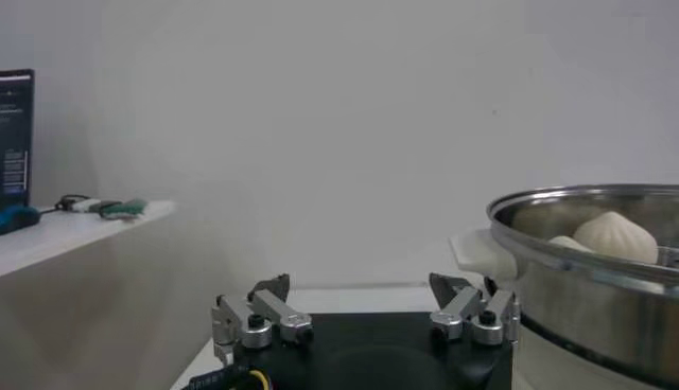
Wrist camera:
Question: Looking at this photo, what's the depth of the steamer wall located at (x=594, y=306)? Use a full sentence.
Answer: The depth of the steamer wall located at (x=594, y=306) is 0.216 m.

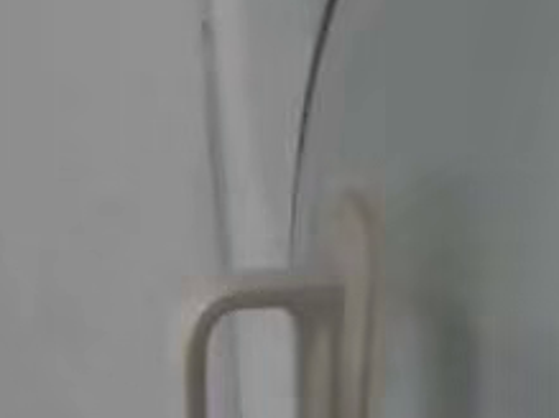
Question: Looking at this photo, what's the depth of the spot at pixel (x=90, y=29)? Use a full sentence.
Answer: The depth of the spot at pixel (x=90, y=29) is 0.535 m.

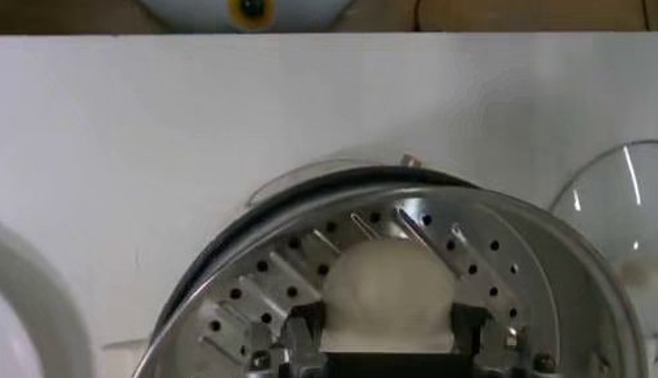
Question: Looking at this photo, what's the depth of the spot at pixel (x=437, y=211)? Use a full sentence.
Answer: The depth of the spot at pixel (x=437, y=211) is 0.271 m.

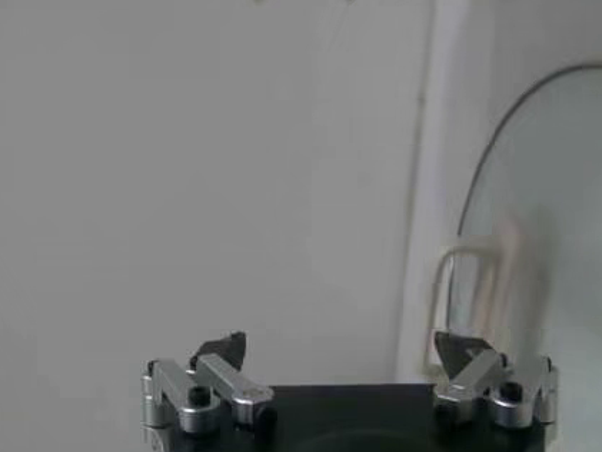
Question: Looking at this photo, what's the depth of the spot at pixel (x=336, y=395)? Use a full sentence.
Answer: The depth of the spot at pixel (x=336, y=395) is 0.171 m.

